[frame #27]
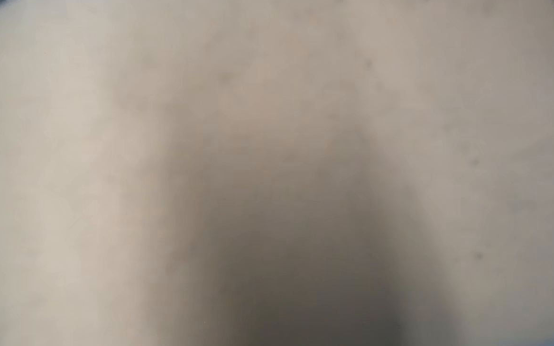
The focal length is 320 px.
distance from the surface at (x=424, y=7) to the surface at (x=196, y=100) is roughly 2 inches
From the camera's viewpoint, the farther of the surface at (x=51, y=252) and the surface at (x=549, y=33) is the surface at (x=549, y=33).
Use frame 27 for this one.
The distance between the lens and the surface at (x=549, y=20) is 3 inches.
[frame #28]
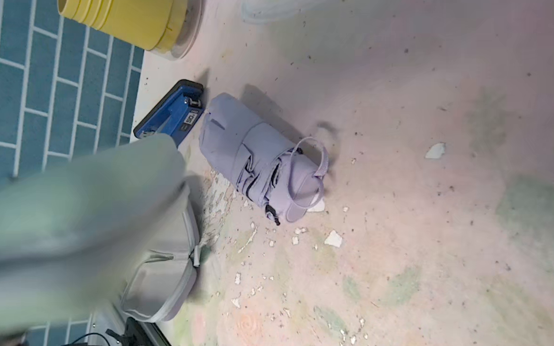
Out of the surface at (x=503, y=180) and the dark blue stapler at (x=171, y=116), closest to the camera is the surface at (x=503, y=180).
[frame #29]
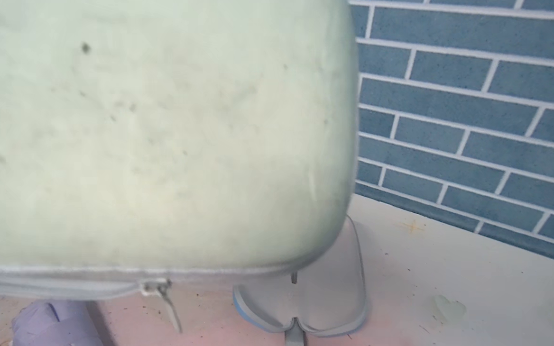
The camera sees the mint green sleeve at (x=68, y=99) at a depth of 3 inches.
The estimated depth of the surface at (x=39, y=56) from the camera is 3 inches.
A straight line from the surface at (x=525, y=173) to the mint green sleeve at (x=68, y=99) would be 20 inches long.
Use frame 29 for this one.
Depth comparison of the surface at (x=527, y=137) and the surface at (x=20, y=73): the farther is the surface at (x=527, y=137).
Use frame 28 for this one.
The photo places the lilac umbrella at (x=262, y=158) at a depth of 11 inches.
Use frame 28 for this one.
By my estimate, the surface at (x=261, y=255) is 13 inches from the camera.
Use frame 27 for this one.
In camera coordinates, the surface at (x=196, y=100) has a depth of 2 inches.
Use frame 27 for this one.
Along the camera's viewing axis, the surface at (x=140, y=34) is 2 inches out.
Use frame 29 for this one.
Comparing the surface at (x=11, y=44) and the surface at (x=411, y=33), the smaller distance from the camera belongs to the surface at (x=11, y=44).
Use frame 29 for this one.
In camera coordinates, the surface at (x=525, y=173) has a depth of 17 inches.
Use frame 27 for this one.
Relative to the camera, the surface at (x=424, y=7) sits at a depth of 3 inches.
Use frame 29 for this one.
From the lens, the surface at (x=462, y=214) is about 20 inches away.
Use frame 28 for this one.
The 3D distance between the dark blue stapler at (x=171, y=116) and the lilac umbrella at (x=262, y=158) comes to 8 inches.
